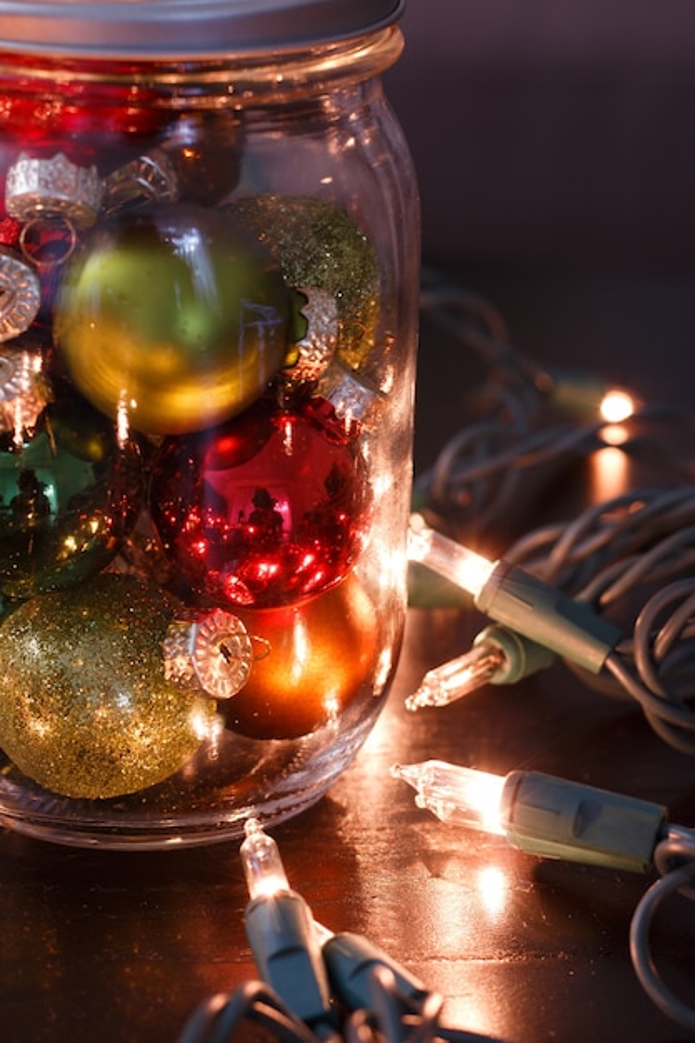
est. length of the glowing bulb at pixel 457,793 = 2 centimetres
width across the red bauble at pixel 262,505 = 4 centimetres
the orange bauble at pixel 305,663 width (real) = 3 centimetres
